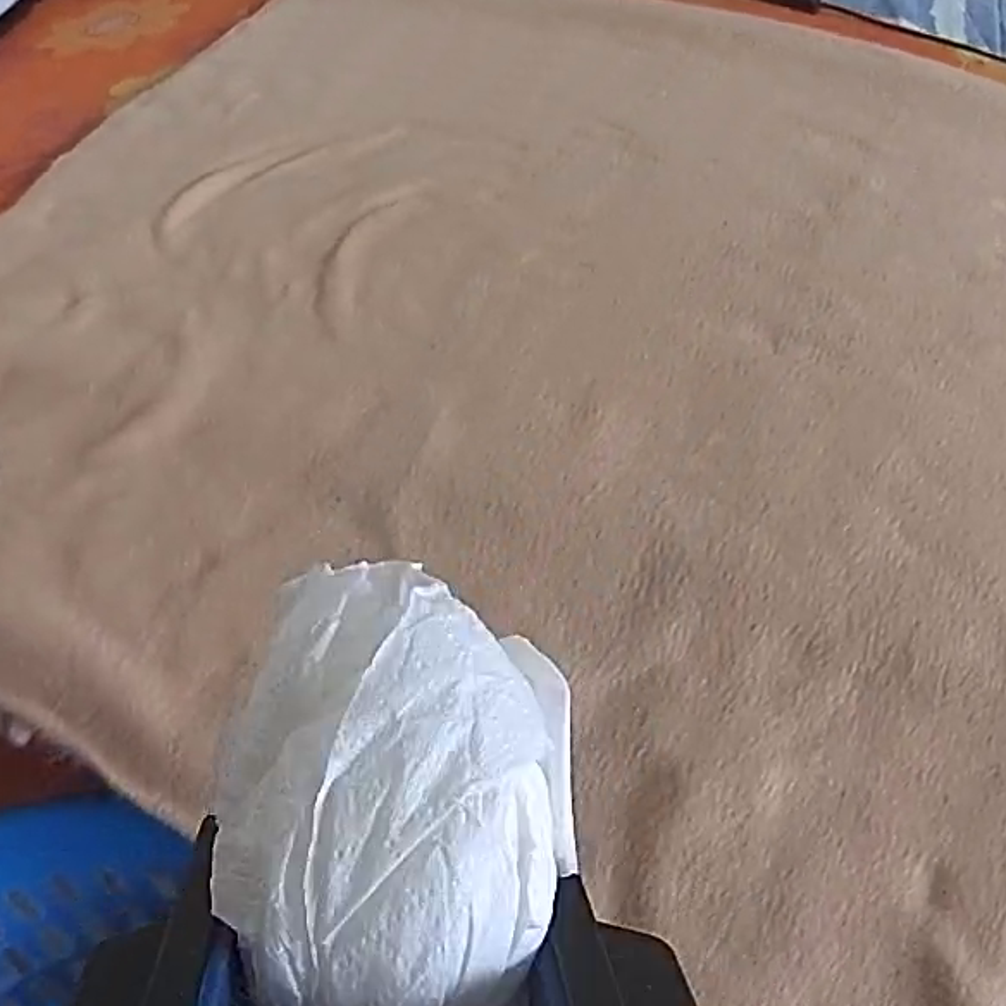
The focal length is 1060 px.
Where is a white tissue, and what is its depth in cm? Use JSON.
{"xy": [398, 800], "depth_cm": 10.1}
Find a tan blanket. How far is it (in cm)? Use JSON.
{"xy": [943, 481], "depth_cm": 30.3}
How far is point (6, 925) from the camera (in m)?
0.34
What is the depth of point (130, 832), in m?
0.32
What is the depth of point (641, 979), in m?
0.09
